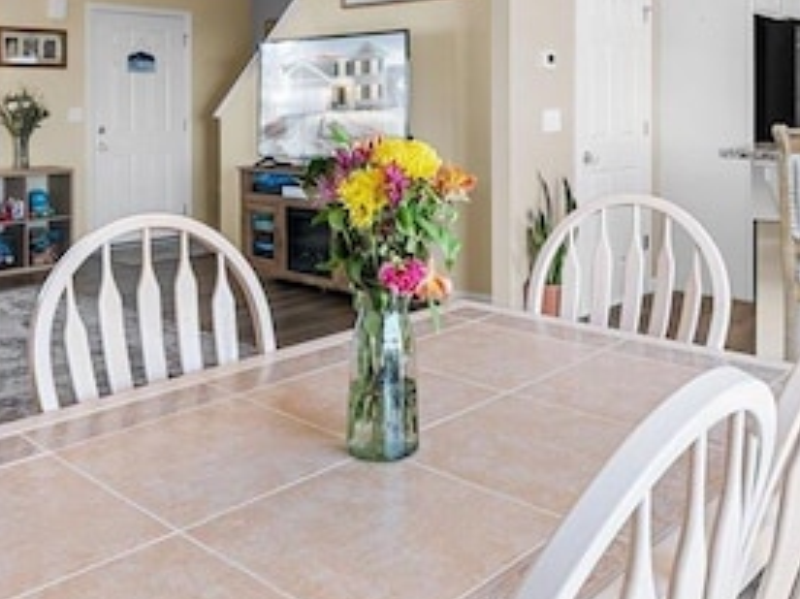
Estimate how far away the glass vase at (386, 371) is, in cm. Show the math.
Opposite edges: (382, 298), (381, 462)
Physical size ≈ 22.6 cm
Apparent size = sqrt((382 - 381)^2 + (462 - 298)^2) = 164 px
Focal length ≈ 870 px
Distance from the camera = focal length * physical size / apparent size = 870 * 22.6 / 164 = 119.9 cm
